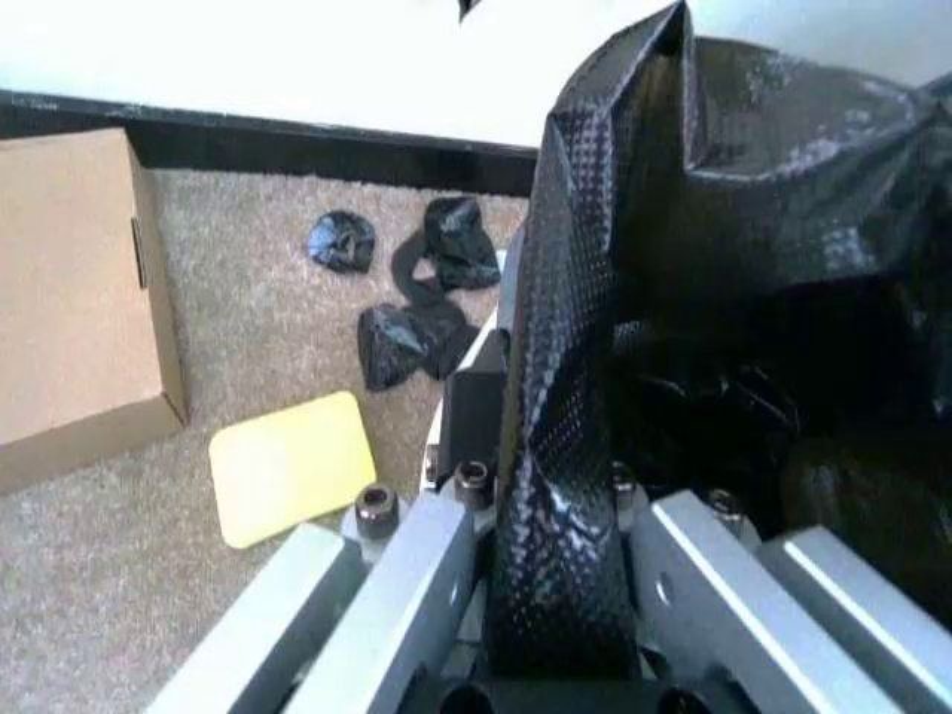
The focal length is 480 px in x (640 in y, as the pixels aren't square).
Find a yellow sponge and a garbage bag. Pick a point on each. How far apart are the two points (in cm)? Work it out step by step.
Yellow sponge: pixel (289, 467), depth ≈ 36.6 cm
Garbage bag: pixel (342, 238), depth ≈ 46.9 cm
Gap across the image ≈ 15.0 cm
Depth gap = 46.9 - 36.6 = 10.3 cm
Total distance = √(gap across the image² + depth gap²) = √(15.0² + 10.3²) = 18.2 cm
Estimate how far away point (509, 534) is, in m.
0.085
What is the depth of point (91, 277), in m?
0.348
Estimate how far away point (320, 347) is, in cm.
42.8
